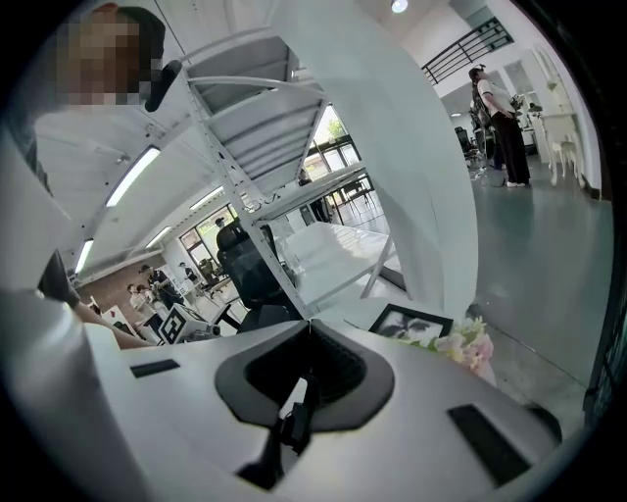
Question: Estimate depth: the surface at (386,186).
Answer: 419mm

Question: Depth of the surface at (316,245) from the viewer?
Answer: 1267mm

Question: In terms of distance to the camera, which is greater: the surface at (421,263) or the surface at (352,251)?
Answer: the surface at (352,251)

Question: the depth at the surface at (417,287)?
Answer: 512mm

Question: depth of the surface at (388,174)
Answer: 382mm

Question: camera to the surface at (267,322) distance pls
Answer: 219mm

